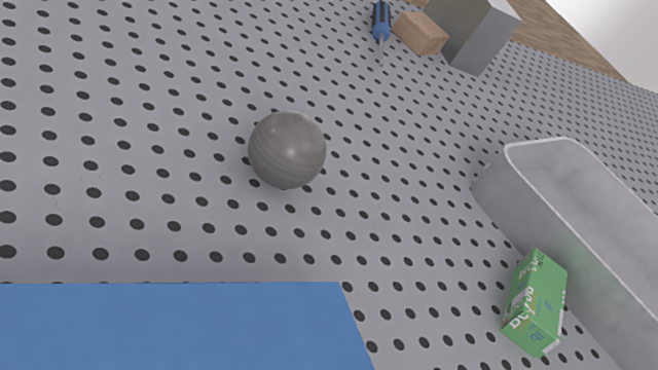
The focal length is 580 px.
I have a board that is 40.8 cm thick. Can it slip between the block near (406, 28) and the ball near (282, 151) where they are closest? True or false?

false

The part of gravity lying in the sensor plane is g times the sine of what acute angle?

55 deg

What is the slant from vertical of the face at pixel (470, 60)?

0 deg

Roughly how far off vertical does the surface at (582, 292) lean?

0 deg

